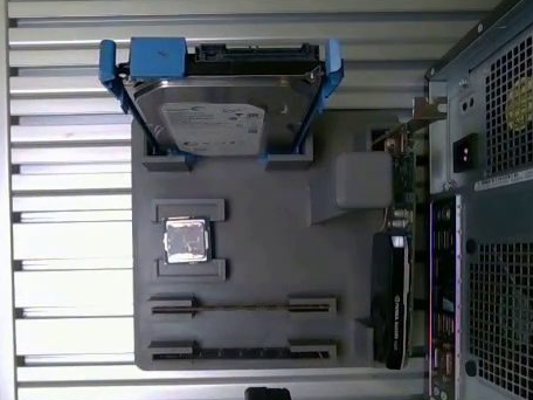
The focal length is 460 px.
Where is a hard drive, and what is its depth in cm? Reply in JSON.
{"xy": [213, 115], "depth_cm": 26.8}
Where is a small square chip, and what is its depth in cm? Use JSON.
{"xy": [186, 241], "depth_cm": 35.9}
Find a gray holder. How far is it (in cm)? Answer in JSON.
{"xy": [258, 273], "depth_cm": 37.1}
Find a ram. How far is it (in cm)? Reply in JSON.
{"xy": [246, 351], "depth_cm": 37.1}
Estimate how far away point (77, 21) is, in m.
0.377
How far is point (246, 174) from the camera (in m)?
0.370
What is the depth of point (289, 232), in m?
0.371
